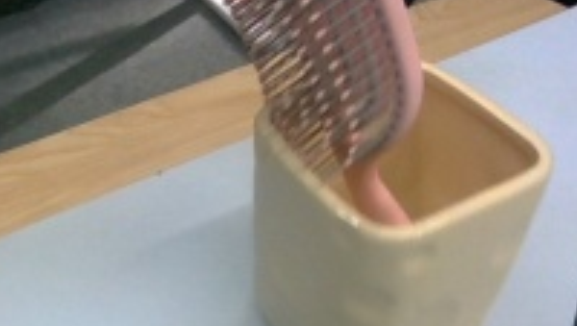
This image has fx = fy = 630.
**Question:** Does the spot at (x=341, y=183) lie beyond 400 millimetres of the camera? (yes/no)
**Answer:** No.

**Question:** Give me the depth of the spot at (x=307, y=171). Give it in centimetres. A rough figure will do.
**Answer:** About 21 centimetres.

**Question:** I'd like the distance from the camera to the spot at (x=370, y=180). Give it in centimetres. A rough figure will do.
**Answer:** It's roughly 22 centimetres from the lens.

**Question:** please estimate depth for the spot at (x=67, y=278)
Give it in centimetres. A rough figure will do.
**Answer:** Maybe 31 centimetres.

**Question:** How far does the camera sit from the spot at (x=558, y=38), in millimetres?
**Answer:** Estimated at 497 millimetres.

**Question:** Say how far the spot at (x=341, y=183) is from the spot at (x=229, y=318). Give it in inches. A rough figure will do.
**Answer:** roughly 4 inches

